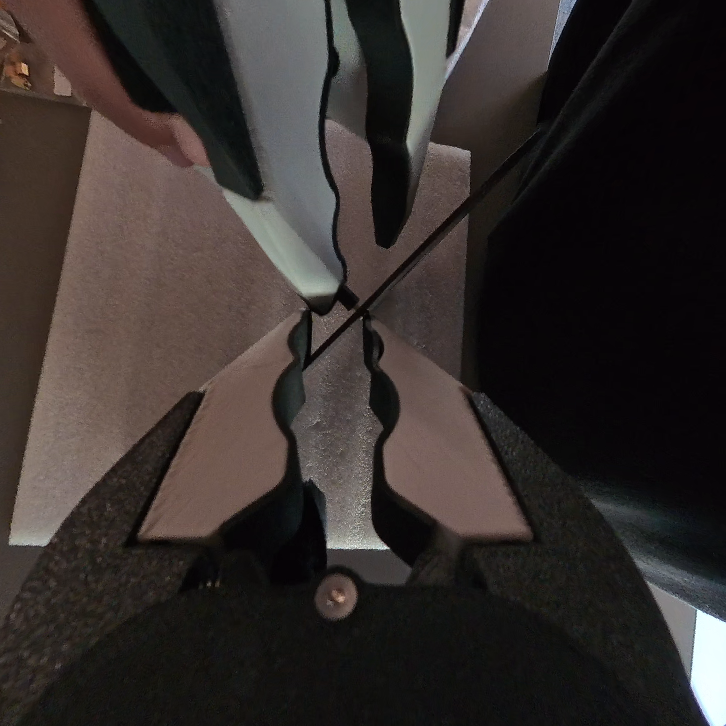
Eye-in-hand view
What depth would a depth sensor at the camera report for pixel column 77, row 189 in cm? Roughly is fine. Roughly 24cm
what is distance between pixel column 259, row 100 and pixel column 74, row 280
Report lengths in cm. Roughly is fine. Roughly 24cm
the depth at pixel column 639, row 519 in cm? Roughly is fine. Roughly 19cm
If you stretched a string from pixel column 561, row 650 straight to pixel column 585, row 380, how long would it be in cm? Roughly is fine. Roughly 17cm
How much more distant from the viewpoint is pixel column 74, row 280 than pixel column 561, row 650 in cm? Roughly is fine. Roughly 18cm
